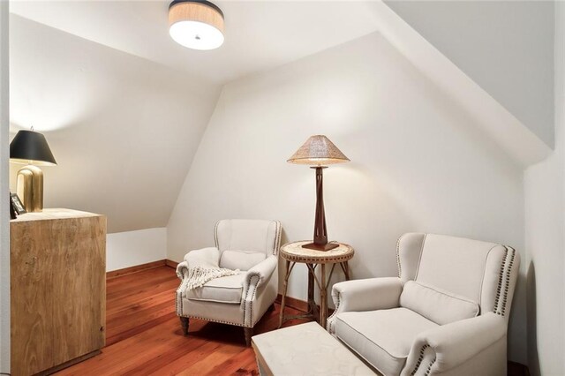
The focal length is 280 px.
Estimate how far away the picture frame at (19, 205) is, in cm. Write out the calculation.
Edges: (12, 193), (22, 214)
True span ≈ 15.8 cm
Span in the image = √((22 − 12)² + (214 − 193)²) = 23 px
Distance = focal length × true span ÷ span in the image = 280 × 15.8 ÷ 23 = 192.3 cm
